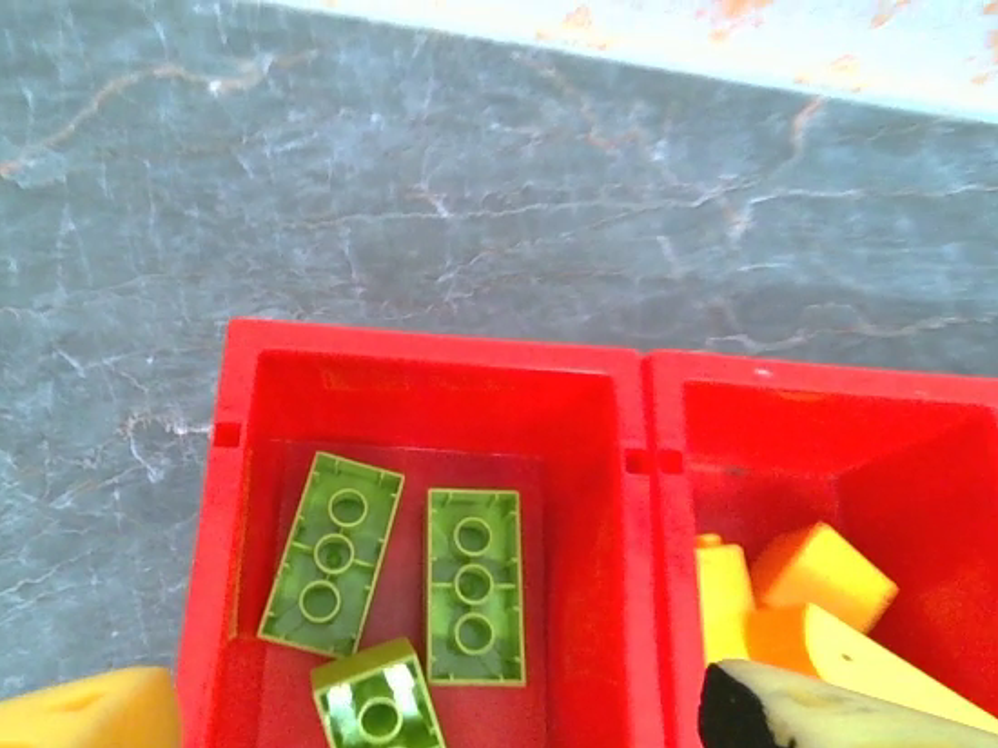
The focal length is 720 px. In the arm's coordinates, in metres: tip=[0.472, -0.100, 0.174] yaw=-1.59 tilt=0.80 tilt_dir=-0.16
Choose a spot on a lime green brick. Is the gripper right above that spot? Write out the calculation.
Lime green brick: at (372, 699)
Spot straight below the gripper: (375, 696)
Error right in the image ~ -0.001 m
Error up in the image ~ -0.001 m
Image right, in the arm's axes = (cos(yaw), sin(yaw)) = (cos(-1.59), sin(-1.59)) = (-0.019, -1.000)
Image up, in the arm's axes = (-sin(yaw), cos(yaw)) = (1.000, -0.019)
Move = error right * image right + error up * image up = -0.001 * (-0.019, -1.000) + (-0.001) * (1.000, -0.019) = (-0.001, 0.001) m
Target = tip + move = (0.472, -0.100) + (-0.001, 0.001) = (0.471, -0.099) m
Length of the move = sqrt((-0.001)**2 + 0.001**2) = 0.001 m
Lined up (within 0.02 m)? 0.001 < 0.02, so yes
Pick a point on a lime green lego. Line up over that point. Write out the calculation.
Lime green lego: at (336, 543)
Spot straight below the gripper: (375, 696)
Error right in the image ~ -0.013 m
Error up in the image ~ 0.048 m
Image right, in the arm's axes = (cos(yaw), sin(yaw)) = (cos(-1.59), sin(-1.59)) = (-0.019, -1.000)
Image up, in the arm's axes = (-sin(yaw), cos(yaw)) = (1.000, -0.019)
Move = error right * image right + error up * image up = -0.013 * (-0.019, -1.000) + 0.048 * (1.000, -0.019) = (0.048, 0.012) m
Target = tip + move = (0.472, -0.100) + (0.048, 0.012) = (0.520, -0.088) m
Length of the move = sqrt(0.048**2 + 0.012**2) = 0.049 m
Lined up to begin with (within 0.02 m)? 0.049 >= 0.02, so no
